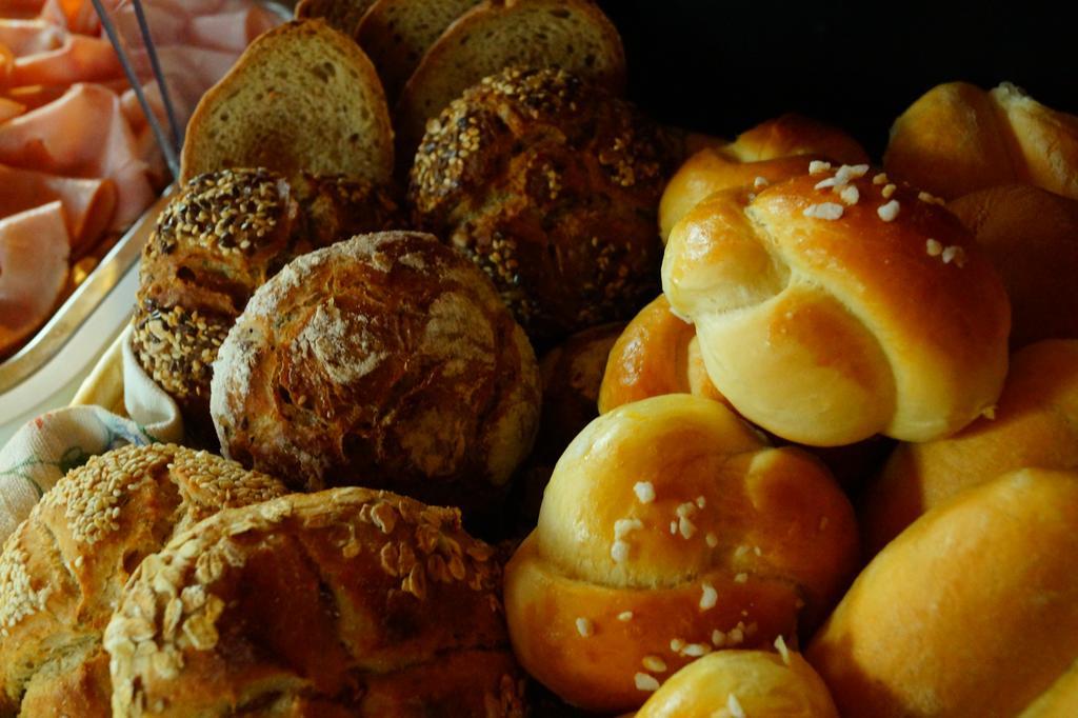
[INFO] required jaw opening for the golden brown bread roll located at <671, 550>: 9.2 centimetres
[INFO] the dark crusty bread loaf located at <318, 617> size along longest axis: 10.0 centimetres
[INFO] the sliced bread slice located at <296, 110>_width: 7.4 centimetres
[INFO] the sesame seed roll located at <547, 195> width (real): 9.4 centimetres
